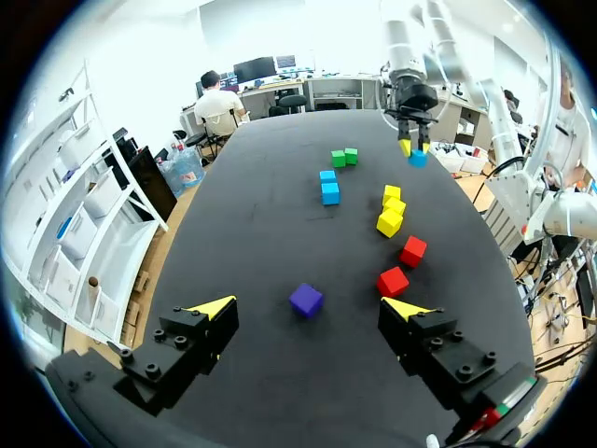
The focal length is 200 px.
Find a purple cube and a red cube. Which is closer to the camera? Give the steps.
Purple cube: pixel (305, 299), depth ~ 22.8 cm
Red cube: pixel (411, 256), depth ~ 25.6 cm
Depths: 22.8 < 25.6
Closer: purple cube
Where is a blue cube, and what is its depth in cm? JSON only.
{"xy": [330, 191], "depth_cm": 35.3}
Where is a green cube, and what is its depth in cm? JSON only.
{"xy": [339, 158], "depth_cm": 43.9}
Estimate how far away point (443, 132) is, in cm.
158.5
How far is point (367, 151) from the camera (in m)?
0.504
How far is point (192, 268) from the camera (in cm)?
30.4
